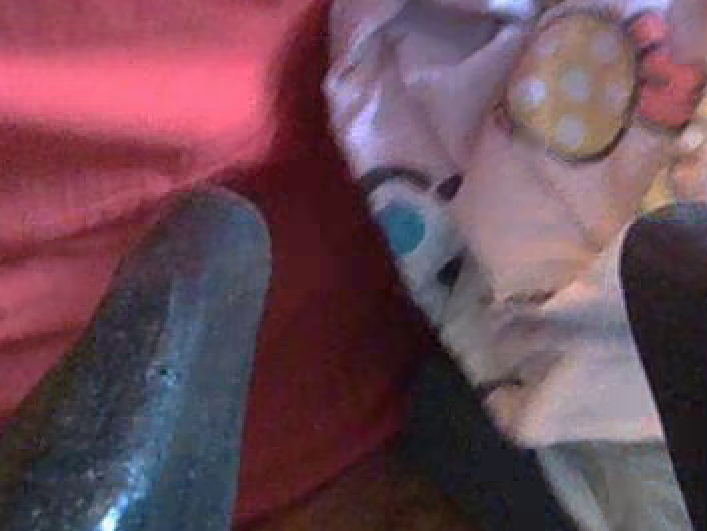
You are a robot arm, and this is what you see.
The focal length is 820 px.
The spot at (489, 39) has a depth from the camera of 10.9in.
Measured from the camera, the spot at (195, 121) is 9.8in away.
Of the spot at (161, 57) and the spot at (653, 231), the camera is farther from the spot at (161, 57).
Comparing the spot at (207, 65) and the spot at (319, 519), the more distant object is the spot at (319, 519).
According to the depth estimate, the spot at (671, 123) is 8.9in from the camera.
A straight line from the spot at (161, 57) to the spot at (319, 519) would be 14.8in long.
